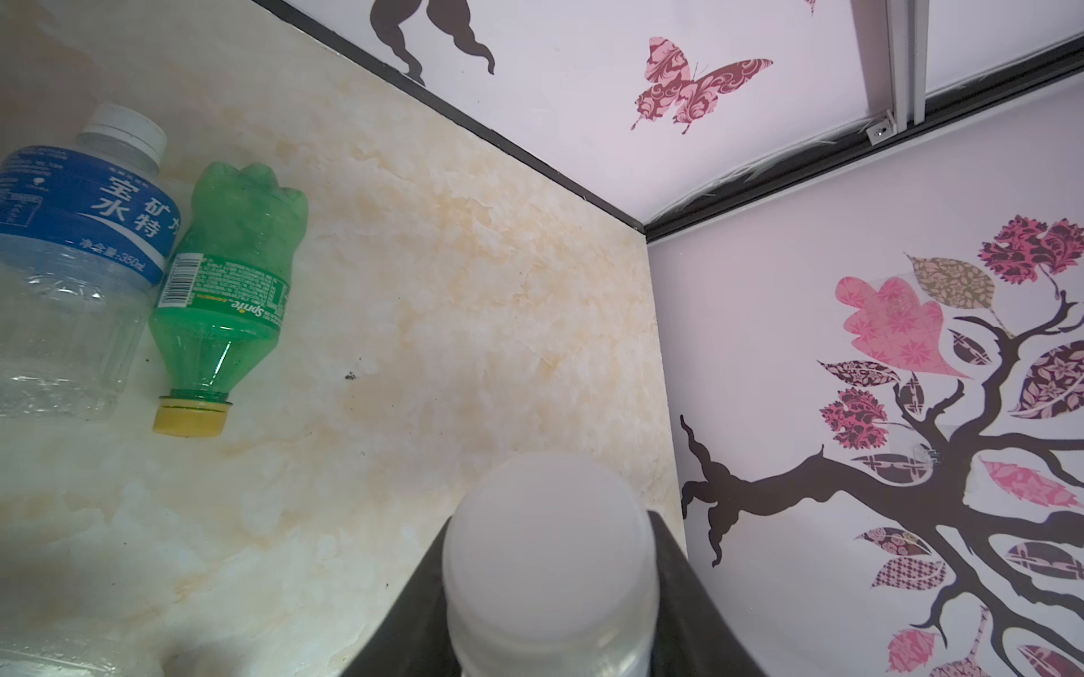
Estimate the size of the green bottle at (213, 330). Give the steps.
True span ~ 16.0 cm
Edges: (177, 435), (269, 168)
Span in the image = sqrt((269 - 177)**2 + (435 - 168)**2) = 282 px
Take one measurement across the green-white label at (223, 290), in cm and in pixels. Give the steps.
True span ~ 3.0 cm
Edges: (220, 311), (230, 259)
Span in the image = sqrt((230 - 220)**2 + (311 - 259)**2) = 53 px
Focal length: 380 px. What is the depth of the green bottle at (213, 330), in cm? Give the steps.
Depth = focal length * true span / span in the image = 380 * 16.0 / 282 = 21.6 cm
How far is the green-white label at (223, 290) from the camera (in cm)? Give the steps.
Depth = focal length * true span / span in the image = 380 * 3.0 / 53 = 21.5 cm
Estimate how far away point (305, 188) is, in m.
0.317
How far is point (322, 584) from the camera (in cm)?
27.2
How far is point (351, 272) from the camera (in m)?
0.332
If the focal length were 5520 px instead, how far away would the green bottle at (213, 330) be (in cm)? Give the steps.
Depth = focal length * true span / span in the image = 5520 * 16.0 / 282 = 313.2 cm
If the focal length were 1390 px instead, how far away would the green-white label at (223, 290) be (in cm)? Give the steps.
Depth = focal length * true span / span in the image = 1390 * 3.0 / 53 = 78.7 cm
